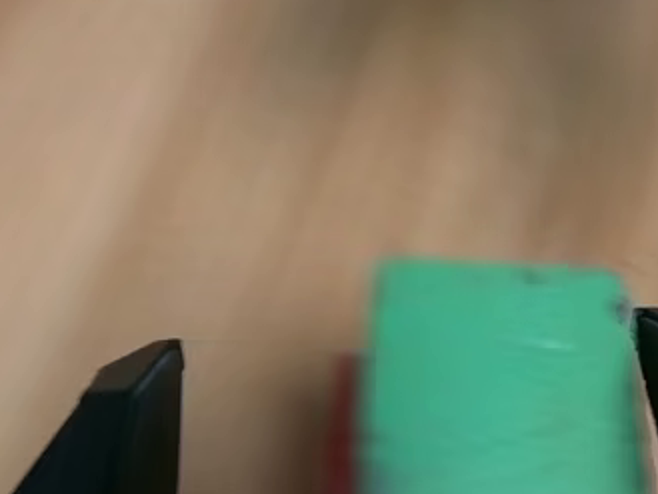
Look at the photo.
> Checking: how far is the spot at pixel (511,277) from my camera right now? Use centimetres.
12.5
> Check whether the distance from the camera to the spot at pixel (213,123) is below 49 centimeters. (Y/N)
Y.
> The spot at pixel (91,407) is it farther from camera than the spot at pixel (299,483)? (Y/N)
N.
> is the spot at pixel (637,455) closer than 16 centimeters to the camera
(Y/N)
Y.
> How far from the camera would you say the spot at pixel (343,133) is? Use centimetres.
23.5
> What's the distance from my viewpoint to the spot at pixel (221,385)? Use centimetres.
19.6
